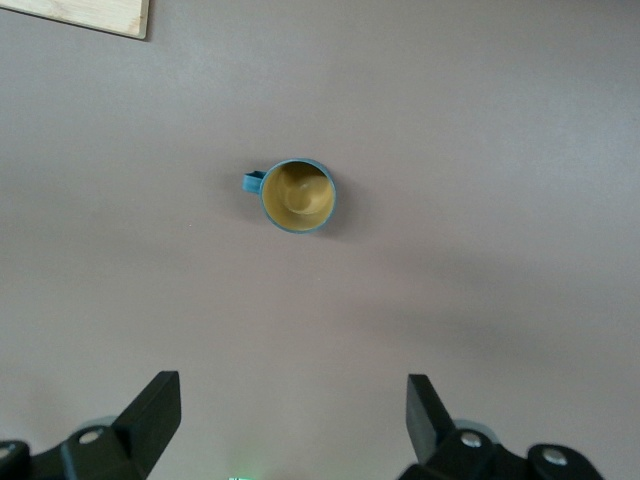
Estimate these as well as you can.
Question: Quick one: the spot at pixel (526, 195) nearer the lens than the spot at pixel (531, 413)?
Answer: yes

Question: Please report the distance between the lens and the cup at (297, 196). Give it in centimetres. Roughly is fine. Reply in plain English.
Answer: Relative to the camera, the cup at (297, 196) sits at a depth of 52 cm.

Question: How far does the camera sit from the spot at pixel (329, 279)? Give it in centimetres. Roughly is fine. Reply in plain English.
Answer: In this image, the depth of the spot at pixel (329, 279) is roughly 54 cm.

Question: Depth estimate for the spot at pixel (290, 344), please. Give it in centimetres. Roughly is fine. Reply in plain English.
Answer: As far as I can tell, the spot at pixel (290, 344) is 57 cm from the camera.

